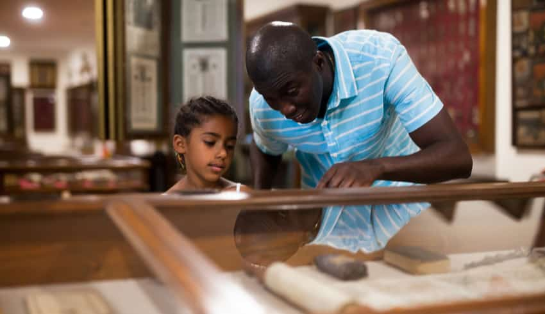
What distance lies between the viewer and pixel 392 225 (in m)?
1.20

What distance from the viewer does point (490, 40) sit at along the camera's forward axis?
4.55 m

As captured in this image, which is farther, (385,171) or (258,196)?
(385,171)

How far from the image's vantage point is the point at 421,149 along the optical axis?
1.46m

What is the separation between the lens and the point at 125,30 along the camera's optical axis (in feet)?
12.3

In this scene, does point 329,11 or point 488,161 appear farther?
point 329,11

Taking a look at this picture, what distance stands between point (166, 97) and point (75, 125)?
10833 millimetres

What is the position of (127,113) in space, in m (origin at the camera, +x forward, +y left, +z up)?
(3.70, 0.91, 0.27)

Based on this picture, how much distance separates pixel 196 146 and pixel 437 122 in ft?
2.63

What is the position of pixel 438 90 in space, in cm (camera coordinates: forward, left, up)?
(511, -144, 58)

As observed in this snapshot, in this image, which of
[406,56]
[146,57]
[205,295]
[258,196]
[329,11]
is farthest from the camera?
[329,11]

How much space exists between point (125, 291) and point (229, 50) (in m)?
3.36

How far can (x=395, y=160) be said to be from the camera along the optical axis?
136 cm

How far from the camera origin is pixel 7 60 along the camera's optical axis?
1373cm

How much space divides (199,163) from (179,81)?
236cm

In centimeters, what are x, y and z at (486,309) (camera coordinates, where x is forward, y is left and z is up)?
(68, -25, -18)

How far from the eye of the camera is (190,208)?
3.26 ft

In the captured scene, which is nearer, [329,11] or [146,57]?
[146,57]

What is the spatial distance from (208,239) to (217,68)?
3.26 metres

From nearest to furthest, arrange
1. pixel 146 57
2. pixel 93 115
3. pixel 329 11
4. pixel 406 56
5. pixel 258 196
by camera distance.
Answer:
pixel 258 196, pixel 406 56, pixel 146 57, pixel 329 11, pixel 93 115

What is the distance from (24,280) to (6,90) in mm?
14092

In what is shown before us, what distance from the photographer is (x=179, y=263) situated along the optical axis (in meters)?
0.72

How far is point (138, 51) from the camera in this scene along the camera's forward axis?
3.90m
